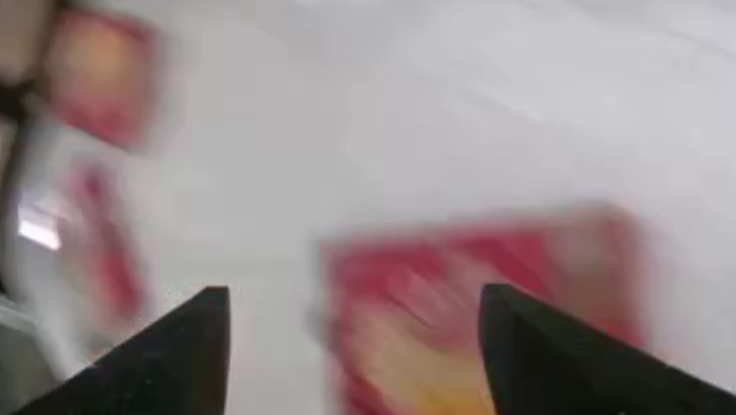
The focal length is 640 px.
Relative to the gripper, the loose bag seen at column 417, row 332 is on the right.
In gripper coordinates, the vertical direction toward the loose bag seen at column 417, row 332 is down.
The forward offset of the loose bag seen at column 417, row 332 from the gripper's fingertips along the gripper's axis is 17.9 cm.
